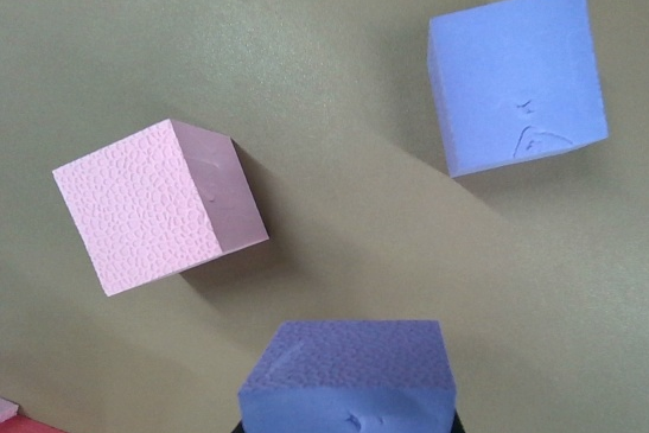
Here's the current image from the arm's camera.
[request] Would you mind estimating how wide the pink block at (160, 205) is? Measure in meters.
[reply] Just about 0.082 m.
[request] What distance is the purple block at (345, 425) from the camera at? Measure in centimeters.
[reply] About 12.7 cm from the camera.
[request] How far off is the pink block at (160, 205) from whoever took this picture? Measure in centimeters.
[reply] Looks like 19.6 cm.
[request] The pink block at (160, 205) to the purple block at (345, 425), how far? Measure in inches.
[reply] About 5.1 in.
